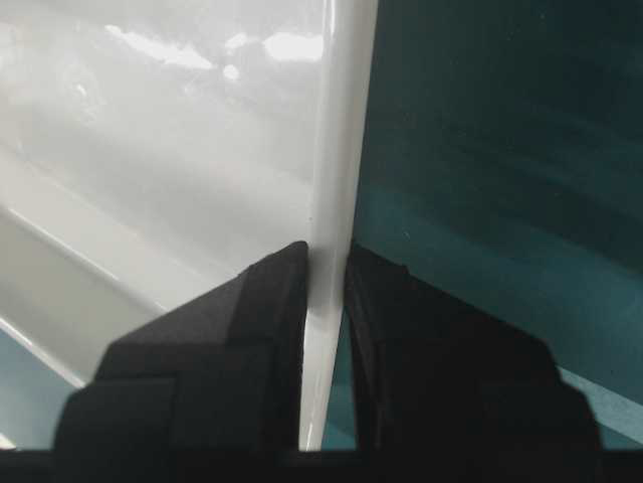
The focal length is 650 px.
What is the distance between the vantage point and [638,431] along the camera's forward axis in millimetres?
165

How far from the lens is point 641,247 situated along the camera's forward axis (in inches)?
5.63

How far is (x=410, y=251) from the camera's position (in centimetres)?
17.7

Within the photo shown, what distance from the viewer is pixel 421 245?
17.5 centimetres

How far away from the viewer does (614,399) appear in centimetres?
16.5

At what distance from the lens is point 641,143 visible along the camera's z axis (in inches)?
5.26

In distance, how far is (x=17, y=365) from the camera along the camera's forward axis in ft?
1.294
